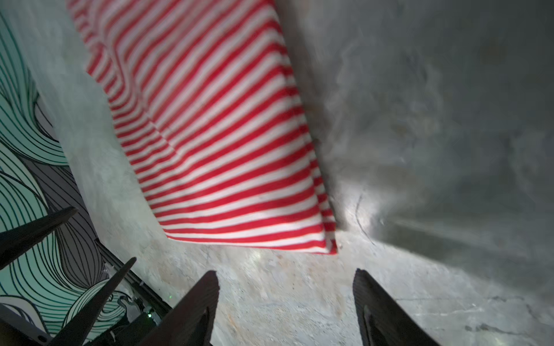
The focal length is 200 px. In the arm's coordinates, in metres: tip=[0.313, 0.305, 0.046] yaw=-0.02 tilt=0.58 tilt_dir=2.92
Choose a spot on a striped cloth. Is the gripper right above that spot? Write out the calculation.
Striped cloth: at (189, 64)
Where the gripper would land: (302, 253)
Gap right in the picture ≈ -0.073 m
Gap up in the picture ≈ 0.095 m
Picture right, in the arm's axes = (cos(yaw), sin(yaw)) = (cos(-0.02), sin(-0.02)) = (1.000, -0.020)
Picture up, in the arm's axes = (-sin(yaw), cos(yaw)) = (0.020, 1.000)
Move = gap right × picture right + gap up × picture up = -0.073 × (1.000, -0.020) + 0.095 × (0.020, 1.000) = (-0.071, 0.096) m
New position = tip + move = (0.313, 0.305) + (-0.071, 0.096) = (0.242, 0.401) m
Length of the move = √((-0.071)² + 0.096²) = 0.119 m
Lined up (within 0.02 m)? 0.119 ≥ 0.02, so no
